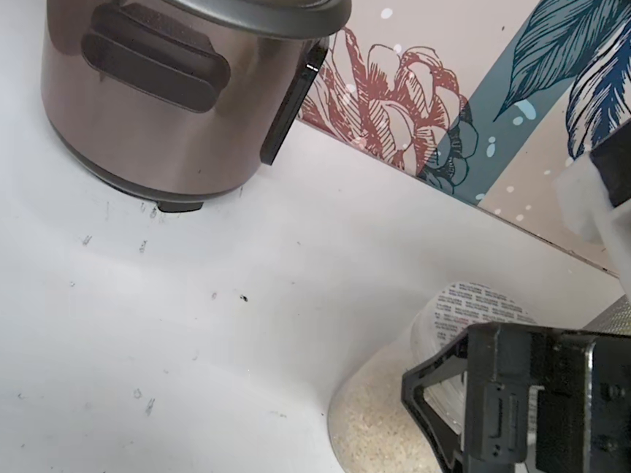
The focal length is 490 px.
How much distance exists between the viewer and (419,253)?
51.1cm

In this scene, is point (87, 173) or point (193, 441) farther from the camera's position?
point (87, 173)

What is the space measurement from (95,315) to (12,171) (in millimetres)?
131

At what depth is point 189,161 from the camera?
33.9 cm

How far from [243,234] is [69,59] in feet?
0.594

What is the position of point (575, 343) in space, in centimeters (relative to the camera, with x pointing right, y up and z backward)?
(8.6, -3.4, -17.9)

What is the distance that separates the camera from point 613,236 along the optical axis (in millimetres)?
206

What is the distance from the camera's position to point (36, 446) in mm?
242

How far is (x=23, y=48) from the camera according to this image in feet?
1.414

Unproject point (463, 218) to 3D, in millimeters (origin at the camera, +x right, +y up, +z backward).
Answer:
(164, 18, -593)

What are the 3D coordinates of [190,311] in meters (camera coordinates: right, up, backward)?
(-0.090, -0.050, -0.339)

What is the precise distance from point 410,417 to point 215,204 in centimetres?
23.8

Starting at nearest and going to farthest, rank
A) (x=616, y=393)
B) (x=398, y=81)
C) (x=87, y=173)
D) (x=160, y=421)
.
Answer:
1. (x=616, y=393)
2. (x=160, y=421)
3. (x=87, y=173)
4. (x=398, y=81)

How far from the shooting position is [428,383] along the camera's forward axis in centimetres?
23.4

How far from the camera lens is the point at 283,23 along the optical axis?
28.5cm

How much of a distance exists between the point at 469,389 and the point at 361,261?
0.908 ft

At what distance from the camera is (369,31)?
55.1cm

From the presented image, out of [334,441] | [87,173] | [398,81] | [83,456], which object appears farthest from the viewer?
[398,81]

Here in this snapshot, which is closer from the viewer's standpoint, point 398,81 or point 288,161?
point 288,161

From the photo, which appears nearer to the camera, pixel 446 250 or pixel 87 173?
pixel 87 173

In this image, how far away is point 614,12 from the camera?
531mm

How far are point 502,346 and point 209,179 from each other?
24.1 cm

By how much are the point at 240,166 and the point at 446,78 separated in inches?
12.11
